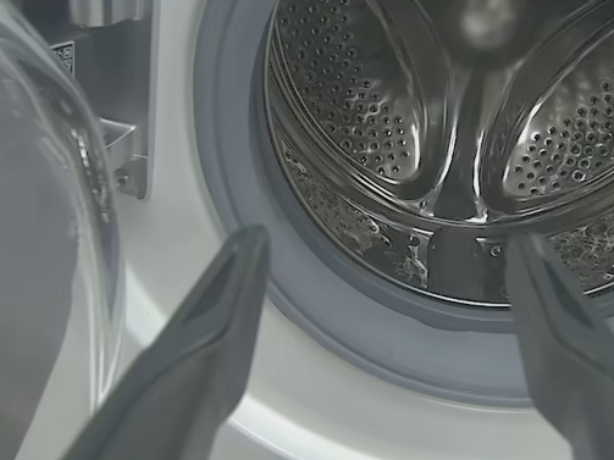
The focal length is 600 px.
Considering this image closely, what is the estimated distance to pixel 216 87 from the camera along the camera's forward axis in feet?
0.970

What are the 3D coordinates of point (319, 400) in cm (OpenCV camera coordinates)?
(0.8, 11.5, 41.7)

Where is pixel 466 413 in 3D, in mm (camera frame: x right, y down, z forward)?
(106, 123, 399)

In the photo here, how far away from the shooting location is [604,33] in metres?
0.554

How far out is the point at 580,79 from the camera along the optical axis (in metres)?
0.586

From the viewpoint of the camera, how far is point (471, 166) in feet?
2.163

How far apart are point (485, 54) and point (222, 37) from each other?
392 mm

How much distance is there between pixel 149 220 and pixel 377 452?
230 millimetres

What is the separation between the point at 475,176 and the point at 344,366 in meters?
0.347

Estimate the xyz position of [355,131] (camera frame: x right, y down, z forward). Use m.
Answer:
(0.054, -0.114, 0.687)

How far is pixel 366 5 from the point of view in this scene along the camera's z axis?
601 millimetres

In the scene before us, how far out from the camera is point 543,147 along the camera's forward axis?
2.079 ft

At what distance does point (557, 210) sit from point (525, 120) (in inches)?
4.47

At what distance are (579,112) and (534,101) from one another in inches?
2.05

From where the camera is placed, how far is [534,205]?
0.660m

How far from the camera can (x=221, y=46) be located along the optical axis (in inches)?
11.17

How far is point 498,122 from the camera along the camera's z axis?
627 mm
